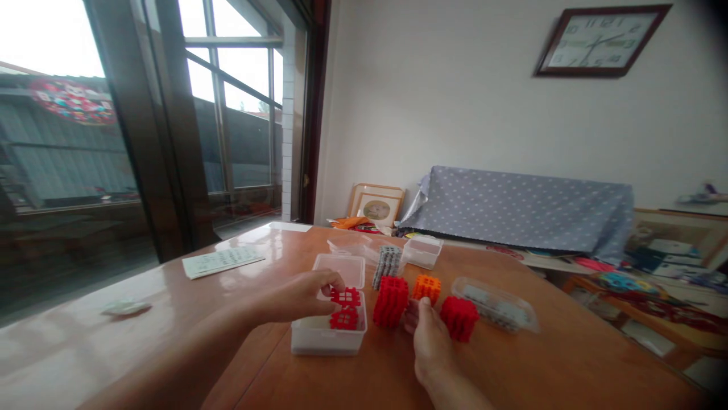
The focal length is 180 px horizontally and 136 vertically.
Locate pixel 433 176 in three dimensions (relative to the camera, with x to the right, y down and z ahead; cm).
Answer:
(51.0, -33.6, 136.8)

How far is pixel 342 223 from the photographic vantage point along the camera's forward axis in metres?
1.62

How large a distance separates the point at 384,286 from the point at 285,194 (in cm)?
159.9

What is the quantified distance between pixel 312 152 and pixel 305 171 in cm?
20.5

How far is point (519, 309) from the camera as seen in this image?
1.381 feet

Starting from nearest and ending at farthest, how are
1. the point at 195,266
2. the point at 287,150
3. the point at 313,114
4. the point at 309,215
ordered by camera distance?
1. the point at 195,266
2. the point at 313,114
3. the point at 287,150
4. the point at 309,215

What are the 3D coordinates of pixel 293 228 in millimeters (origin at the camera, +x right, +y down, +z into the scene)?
(-357, 116, 894)

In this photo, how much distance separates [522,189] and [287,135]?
6.137 feet

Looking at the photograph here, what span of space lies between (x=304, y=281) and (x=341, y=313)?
0.17 m

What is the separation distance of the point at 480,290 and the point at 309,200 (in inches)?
57.40

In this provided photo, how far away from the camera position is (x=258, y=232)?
868 mm

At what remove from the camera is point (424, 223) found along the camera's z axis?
4.983 feet

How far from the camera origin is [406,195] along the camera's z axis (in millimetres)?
1723

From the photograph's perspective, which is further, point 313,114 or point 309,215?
point 309,215

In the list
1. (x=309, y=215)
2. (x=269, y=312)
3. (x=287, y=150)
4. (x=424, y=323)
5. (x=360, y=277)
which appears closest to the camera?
(x=269, y=312)

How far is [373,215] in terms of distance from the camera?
5.663 feet

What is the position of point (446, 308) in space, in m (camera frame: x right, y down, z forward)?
(0.171, 0.276, 0.385)

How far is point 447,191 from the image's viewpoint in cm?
138.0

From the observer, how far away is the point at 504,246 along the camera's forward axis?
1537 millimetres

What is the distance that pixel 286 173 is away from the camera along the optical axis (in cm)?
162.4

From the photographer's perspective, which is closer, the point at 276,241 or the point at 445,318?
the point at 445,318

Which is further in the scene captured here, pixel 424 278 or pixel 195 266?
pixel 195 266

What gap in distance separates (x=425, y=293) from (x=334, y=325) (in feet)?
0.72
